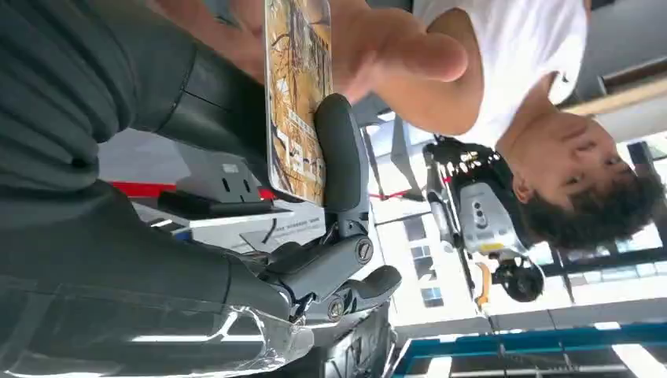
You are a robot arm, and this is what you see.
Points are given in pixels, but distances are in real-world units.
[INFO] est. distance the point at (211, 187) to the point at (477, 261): 1.4 meters
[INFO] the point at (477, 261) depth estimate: 1.7 meters
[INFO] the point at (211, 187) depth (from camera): 1.0 meters
